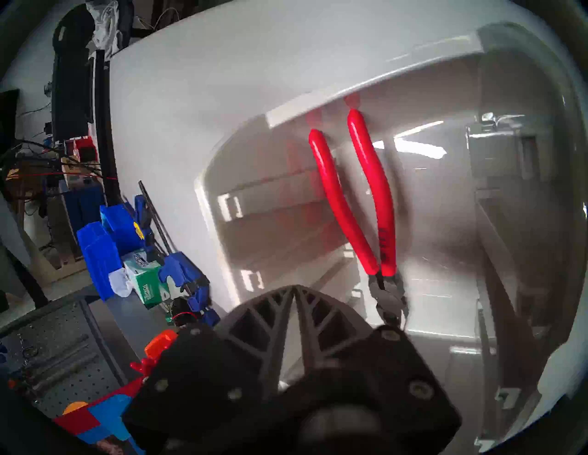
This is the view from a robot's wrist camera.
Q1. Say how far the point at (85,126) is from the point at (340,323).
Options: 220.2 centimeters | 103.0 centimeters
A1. 103.0 centimeters

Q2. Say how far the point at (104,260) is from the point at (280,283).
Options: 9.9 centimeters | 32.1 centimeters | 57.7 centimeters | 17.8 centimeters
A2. 57.7 centimeters

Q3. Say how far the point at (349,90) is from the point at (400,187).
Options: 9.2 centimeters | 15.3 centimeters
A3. 9.2 centimeters

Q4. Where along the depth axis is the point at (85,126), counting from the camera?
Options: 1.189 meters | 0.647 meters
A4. 0.647 meters

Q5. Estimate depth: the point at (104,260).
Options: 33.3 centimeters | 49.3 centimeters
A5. 49.3 centimeters

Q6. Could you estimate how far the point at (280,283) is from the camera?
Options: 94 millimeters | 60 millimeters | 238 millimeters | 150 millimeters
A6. 150 millimeters

